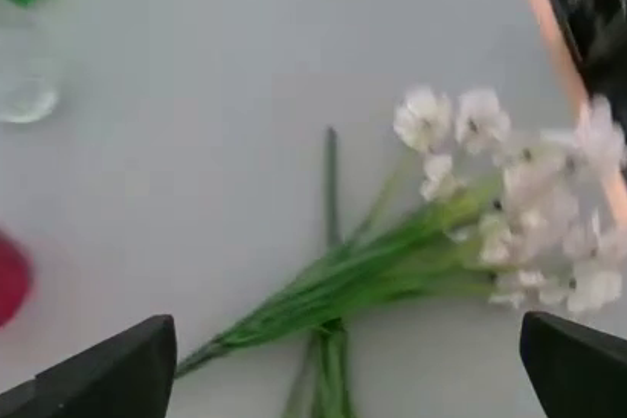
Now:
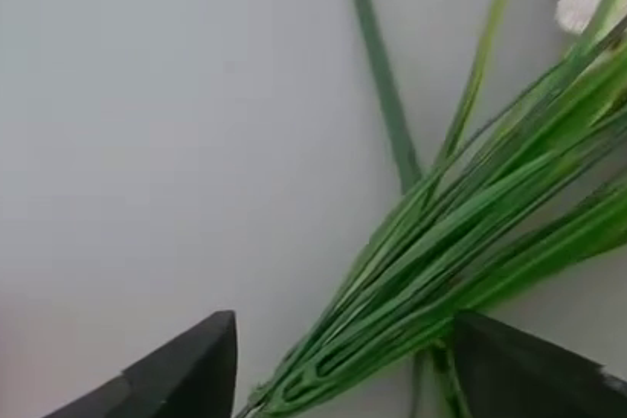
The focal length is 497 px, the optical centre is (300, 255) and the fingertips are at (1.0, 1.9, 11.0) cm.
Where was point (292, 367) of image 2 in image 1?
[244, 323]
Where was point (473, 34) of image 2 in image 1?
[381, 185]
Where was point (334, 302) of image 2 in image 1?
[270, 296]
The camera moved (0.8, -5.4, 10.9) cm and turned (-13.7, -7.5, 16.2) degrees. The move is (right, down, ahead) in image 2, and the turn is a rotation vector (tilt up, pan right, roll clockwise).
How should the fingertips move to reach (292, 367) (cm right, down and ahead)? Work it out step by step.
Same point in image 1: (244, 323)
Lens distortion: small
With the camera's turn undone = (244, 323) rotated by (13.7, 7.5, -16.2) degrees = (313, 209)
Parallax in y = 209 - 367 = -158 px
Pixels from centre = 209 - 255 = -46 px
Depth = (focal length * move down - pixels from centre * move ahead) / parallax = (497 * (-5.4) - (-46) * 10.9) / (-158) = (-2683.8 - (-501.4)) / (-158) = -2182.4 / (-158) = 13.8 cm
Right of the camera = (x - centre x) * depth / focal length = (292 - 300) * 13.8 / 497 = -0.2 cm
Down from the camera = (y - centre y) * depth / focal length = (367 - 255) * 13.8 / 497 = 3.1 cm
From the fingertips = (right, down, depth) - fingertips = (-0.2, 3.1, 13.8) - (1.0, 1.9, 11.0) = (-1.2, 1.2, 2.8) cm
Between the fingers? no
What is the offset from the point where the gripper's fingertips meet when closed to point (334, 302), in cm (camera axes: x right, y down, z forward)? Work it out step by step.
Same point in image 1: (270, 296)
Lens distortion: small
With the camera's turn undone = (270, 296) rotated by (13.7, 7.5, -16.2) degrees = (330, 175)
Parallax in y = 175 - 302 = -127 px
Pixels from centre = 175 - 255 = -80 px
Depth = (focal length * move down - pixels from centre * move ahead) / parallax = (497 * (-5.4) - (-80) * 10.9) / (-127) = (-2683.8 - (-872)) / (-127) = -1811.8 / (-127) = 14.3 cm
Right of the camera = (x - centre x) * depth / focal length = (334 - 300) * 14.3 / 497 = 1.0 cm
Down from the camera = (y - centre y) * depth / focal length = (302 - 255) * 14.3 / 497 = 1.4 cm
From the fingertips = (right, down, depth) - fingertips = (1.0, 1.4, 14.3) - (1.0, 1.9, 11.0) = (0.0, -0.5, 3.3) cm
Between the fingers? no
